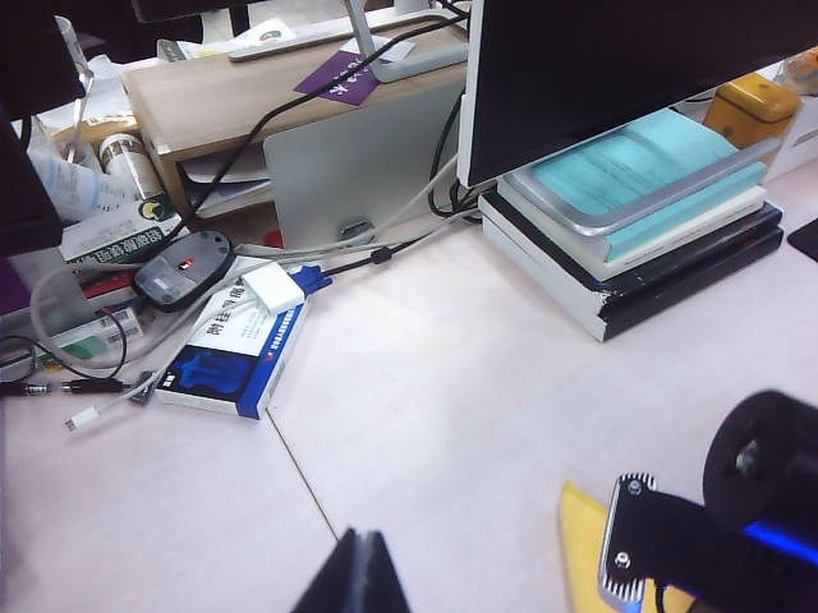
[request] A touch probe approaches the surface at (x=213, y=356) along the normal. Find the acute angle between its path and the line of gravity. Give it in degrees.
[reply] 0°
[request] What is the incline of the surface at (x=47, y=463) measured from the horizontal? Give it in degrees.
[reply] 0°
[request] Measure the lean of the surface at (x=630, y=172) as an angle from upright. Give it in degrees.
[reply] 90°
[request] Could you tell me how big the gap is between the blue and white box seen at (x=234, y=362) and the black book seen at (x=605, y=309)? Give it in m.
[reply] 0.235 m
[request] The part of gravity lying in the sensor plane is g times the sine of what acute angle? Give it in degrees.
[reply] 43°
